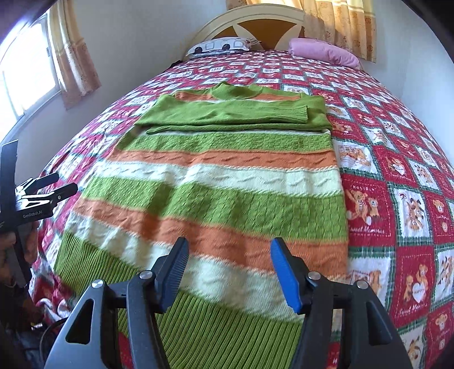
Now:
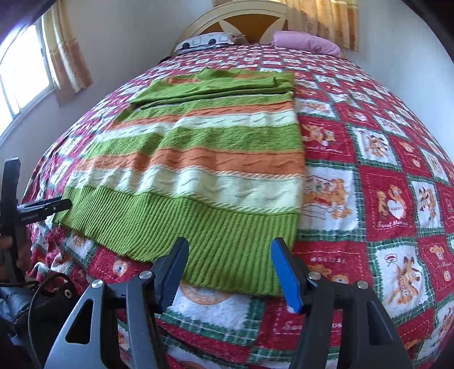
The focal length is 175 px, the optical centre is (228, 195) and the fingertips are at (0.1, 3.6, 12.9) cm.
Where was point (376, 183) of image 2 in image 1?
[408, 267]
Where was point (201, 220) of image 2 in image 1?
[229, 328]
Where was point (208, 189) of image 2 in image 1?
[236, 292]
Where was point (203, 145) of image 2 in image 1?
[228, 224]
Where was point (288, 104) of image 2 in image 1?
[329, 156]
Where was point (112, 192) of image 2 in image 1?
[117, 263]
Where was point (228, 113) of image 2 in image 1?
[257, 166]
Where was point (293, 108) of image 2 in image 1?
[336, 164]
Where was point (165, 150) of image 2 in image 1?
[178, 222]
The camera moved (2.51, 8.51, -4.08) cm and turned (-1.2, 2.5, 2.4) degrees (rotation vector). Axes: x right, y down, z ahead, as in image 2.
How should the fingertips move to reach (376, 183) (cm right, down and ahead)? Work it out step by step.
Match in image 1: (408, 267)
Lens distortion: too large to triangulate
Depth by eye ≈ 15.2 cm
Right of the camera ≈ 17.7 cm
Down from the camera ≈ -1.4 cm
From the fingertips = (right, down, depth) − fingertips = (17.7, -1.4, 15.2) − (0.1, 3.6, 12.9) = (17.6, -5.0, 2.3) cm
Between the fingers? no
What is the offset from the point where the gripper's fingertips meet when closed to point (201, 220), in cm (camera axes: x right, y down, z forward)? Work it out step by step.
Match in image 1: (229, 328)
Lens distortion: too large to triangulate
Depth by eye ≈ 15.5 cm
Right of the camera = (x − centre x) × depth / focal length = (201 − 228) × 15.5 / 175 = -2.4 cm
Down from the camera = (y − centre y) × depth / focal length = (220 − 195) × 15.5 / 175 = 2.2 cm
From the fingertips = (right, down, depth) − fingertips = (-2.4, 2.2, 15.5) − (0.1, 3.6, 12.9) = (-2.5, -1.4, 2.6) cm
Between the fingers? no
